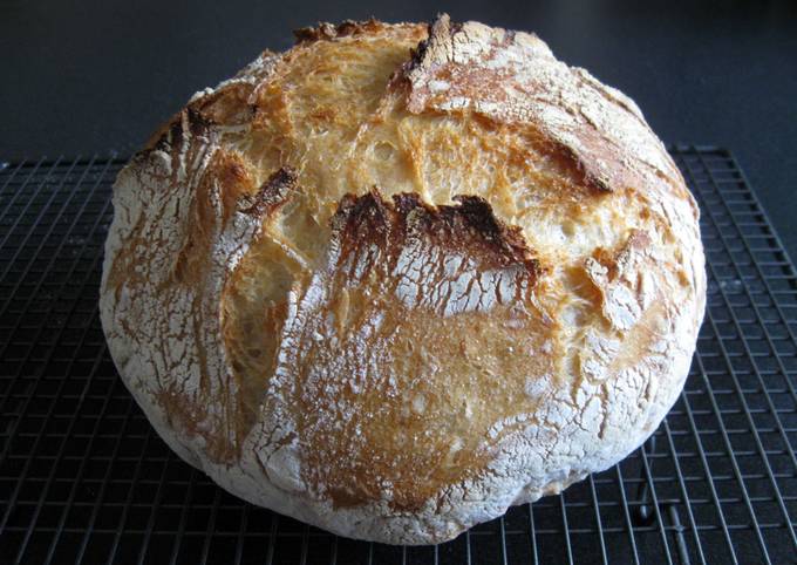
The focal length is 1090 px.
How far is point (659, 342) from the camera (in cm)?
38.3
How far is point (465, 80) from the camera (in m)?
0.414
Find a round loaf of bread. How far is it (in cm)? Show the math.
Pixel: (406, 278)
Opposite edges: (101, 297), (701, 259)
Span in the image = sqrt((701 - 101)^2 + (297 - 259)^2) = 601 px
Actual span: about 21.0 cm
Distance from the camera = focal length * actual span / span in the image = 1090 * 21.0 / 601 = 38.1 cm
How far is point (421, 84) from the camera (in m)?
0.406
